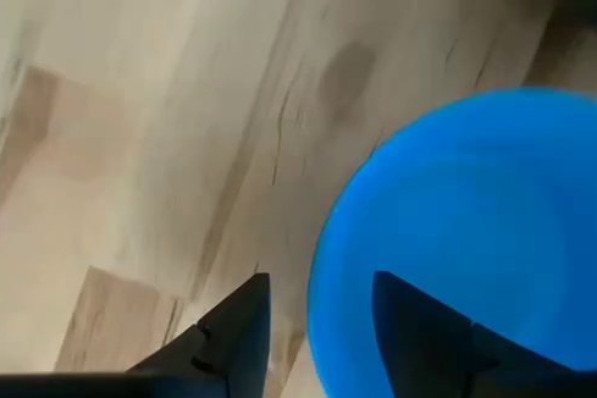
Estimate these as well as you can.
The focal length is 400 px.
Q1. How much more forward travel do the fingers need to be level with the plain blue mini bowl seen at (504,205)? Give it in centimeters.
A1. 4.4 centimetres

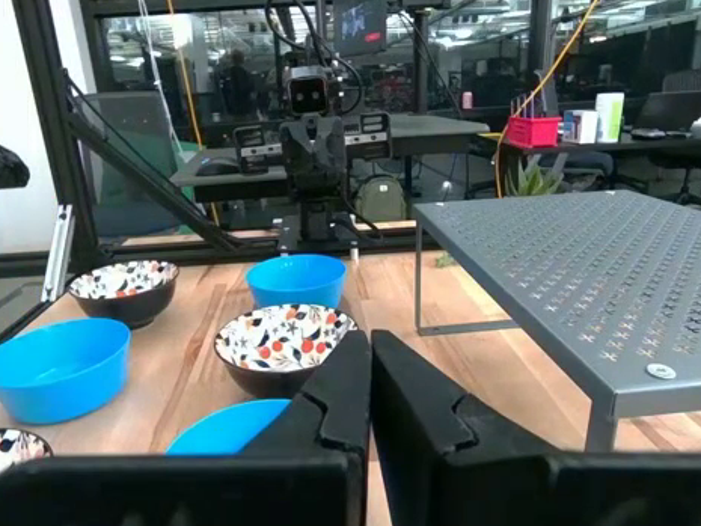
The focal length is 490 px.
Q2. How much more forward travel do the fingers need to be level with the plain blue mini bowl seen at (223,431)? Give it in centimeters.
A2. 16.6 centimetres

